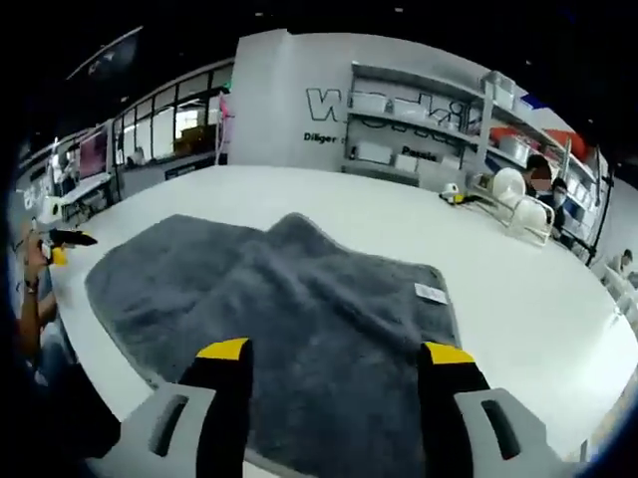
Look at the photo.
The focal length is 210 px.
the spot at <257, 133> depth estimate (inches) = 100.5
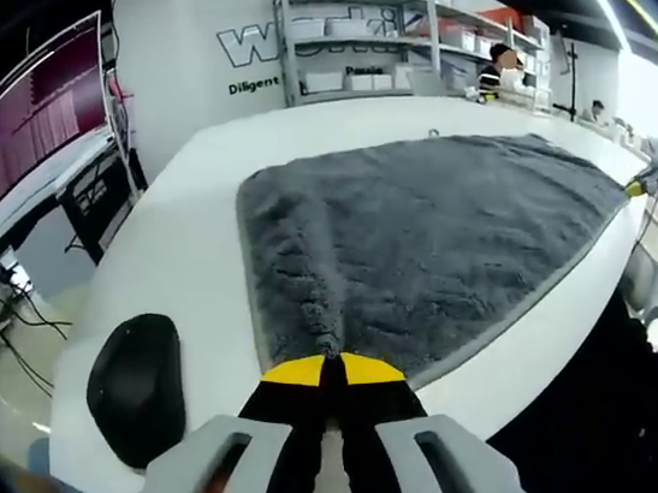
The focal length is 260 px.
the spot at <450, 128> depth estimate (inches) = 19.3
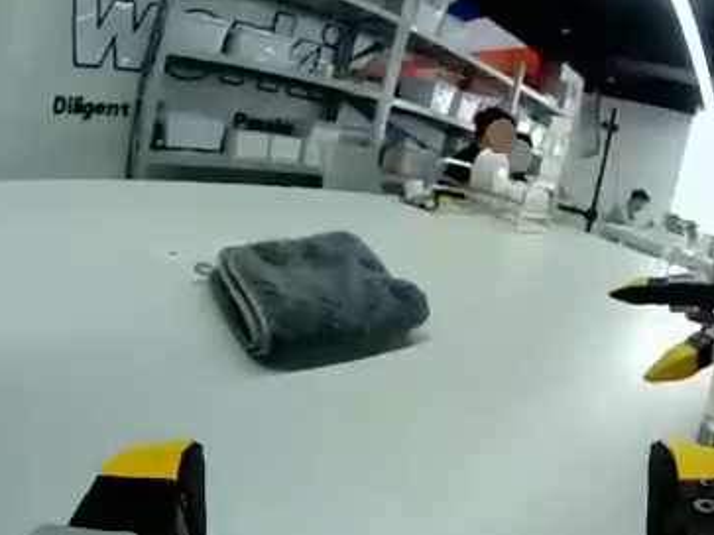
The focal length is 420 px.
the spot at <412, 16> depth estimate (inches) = 107.4
